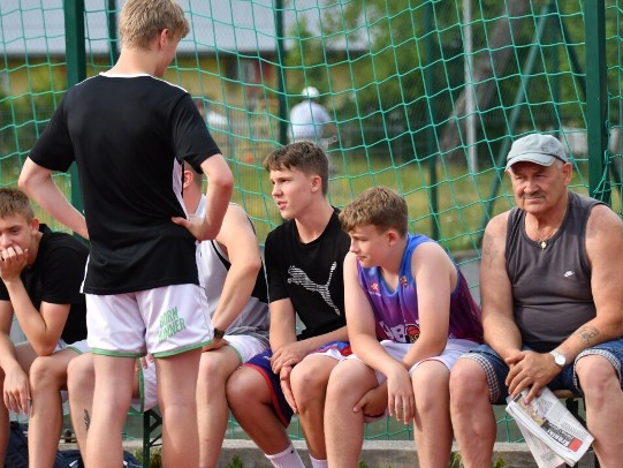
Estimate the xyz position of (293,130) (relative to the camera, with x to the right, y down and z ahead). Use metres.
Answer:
(-0.13, -0.73, 19.83)

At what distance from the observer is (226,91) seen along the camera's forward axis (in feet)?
59.1

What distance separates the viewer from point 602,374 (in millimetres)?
9401

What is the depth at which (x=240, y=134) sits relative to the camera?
64.4 feet

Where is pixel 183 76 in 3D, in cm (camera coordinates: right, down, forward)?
(-105, -129, 2295)

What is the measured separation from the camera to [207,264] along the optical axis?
454 inches

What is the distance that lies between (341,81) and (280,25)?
14.4 feet

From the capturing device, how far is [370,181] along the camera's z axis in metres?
20.3

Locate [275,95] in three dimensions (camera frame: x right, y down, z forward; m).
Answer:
(-0.23, -0.89, 17.96)

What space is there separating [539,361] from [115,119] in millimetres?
1792

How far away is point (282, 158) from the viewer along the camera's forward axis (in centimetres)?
1067

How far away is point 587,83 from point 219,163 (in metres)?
3.54

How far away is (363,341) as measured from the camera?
1027 centimetres

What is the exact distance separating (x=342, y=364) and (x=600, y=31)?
227 centimetres

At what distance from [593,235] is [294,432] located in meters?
5.41

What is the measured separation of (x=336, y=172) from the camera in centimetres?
2130

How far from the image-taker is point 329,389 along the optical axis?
33.4ft

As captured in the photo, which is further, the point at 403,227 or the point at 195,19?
the point at 195,19

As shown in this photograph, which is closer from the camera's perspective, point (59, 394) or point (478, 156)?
point (59, 394)

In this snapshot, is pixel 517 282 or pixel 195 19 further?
pixel 195 19

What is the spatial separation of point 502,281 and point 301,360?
2.83 ft
